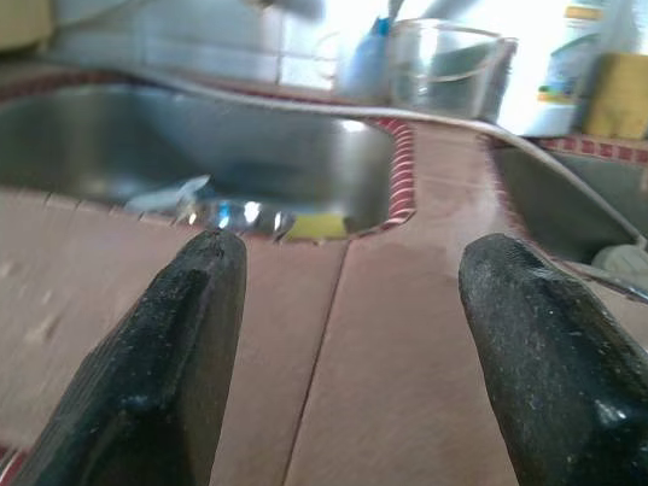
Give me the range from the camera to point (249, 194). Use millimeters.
Roughly 597 mm.

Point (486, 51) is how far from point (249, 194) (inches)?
Around 12.2 in, point to point.

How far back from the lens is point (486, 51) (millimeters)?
477 mm, roughly.

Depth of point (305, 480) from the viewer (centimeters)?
I'd say 13.8 cm.

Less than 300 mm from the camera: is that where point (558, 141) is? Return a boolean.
False

